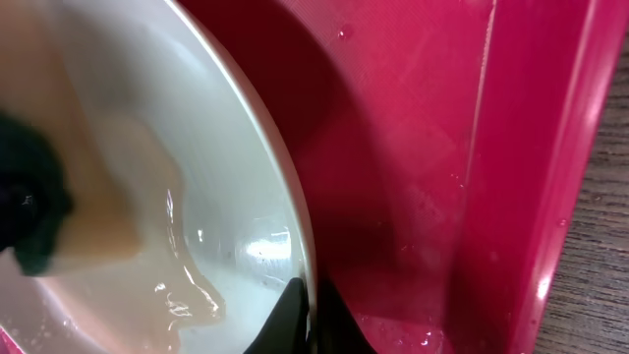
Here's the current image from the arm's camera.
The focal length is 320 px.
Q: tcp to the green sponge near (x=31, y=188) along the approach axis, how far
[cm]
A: About 3.4 centimetres, forward only.
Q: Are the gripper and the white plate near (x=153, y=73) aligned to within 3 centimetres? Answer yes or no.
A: No
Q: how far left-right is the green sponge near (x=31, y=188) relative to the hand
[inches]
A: That's 4.2 inches to the left.
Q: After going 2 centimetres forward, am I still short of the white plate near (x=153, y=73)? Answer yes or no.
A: Yes
